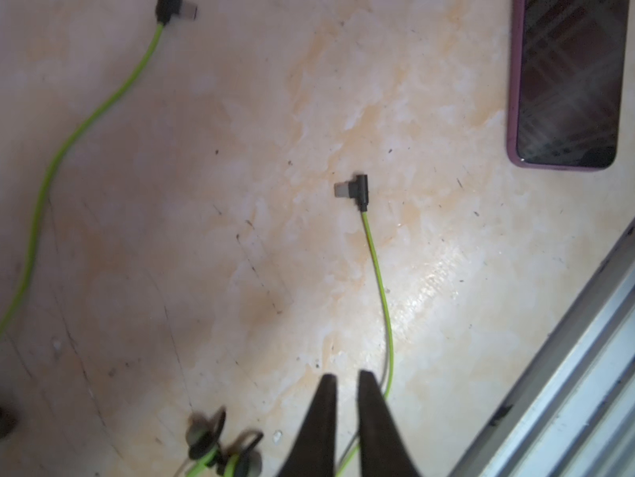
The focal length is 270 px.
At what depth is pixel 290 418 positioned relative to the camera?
0.573ft

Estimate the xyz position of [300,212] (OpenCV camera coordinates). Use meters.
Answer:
(-0.010, -0.016, 0.171)

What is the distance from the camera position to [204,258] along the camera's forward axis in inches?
6.86

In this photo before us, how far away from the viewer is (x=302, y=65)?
168 mm

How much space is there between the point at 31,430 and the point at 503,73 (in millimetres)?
360

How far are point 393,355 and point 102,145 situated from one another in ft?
0.711

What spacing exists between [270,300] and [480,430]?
0.533ft

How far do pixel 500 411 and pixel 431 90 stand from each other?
0.208 m

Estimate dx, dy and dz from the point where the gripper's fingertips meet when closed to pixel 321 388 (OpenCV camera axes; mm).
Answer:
(-9, -5, -10)

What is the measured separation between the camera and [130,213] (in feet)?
0.576

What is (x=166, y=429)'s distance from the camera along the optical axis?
0.584 ft

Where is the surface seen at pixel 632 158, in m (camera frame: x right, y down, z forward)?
(0.217, -0.051, 0.161)

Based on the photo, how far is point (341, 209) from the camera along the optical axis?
17.0 cm

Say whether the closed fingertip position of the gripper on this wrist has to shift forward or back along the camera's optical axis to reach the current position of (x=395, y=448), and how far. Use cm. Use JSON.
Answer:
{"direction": "back", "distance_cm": 3.3}

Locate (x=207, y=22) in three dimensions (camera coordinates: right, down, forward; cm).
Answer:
(-6.6, -12.4, 17.0)

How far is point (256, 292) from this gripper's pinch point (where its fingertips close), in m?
0.093

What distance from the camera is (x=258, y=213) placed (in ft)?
0.565

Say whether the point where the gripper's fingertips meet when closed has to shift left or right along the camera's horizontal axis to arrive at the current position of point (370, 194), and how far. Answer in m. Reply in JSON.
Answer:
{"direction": "right", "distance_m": 0.024}

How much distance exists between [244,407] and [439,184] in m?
0.182

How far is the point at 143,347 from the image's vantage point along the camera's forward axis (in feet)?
0.582

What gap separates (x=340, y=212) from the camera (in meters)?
0.170

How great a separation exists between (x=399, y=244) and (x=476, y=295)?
0.061 metres
